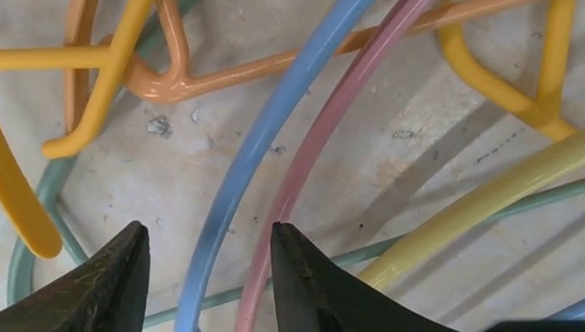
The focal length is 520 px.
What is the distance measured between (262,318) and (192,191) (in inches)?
2.40

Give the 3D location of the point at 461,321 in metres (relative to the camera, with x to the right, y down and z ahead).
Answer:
(0.063, 0.059, 0.205)

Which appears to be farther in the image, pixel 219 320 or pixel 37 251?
pixel 219 320

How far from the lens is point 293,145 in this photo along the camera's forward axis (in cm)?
18.4

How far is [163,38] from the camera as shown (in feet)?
0.564

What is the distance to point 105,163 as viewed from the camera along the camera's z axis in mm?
191

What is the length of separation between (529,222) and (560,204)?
11 mm

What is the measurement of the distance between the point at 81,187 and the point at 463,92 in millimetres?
143

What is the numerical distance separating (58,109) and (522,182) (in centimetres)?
15.7

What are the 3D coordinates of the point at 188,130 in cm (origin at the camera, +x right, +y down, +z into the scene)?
(-3.8, -1.3, 18.4)

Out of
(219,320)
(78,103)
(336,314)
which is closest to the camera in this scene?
(336,314)

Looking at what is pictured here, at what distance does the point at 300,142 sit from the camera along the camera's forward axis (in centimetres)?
18.3

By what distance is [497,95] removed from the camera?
0.166 metres

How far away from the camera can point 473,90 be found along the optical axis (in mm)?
173

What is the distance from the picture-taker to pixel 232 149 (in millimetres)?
186

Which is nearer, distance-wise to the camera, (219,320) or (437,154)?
(437,154)

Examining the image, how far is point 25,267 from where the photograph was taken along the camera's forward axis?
207mm
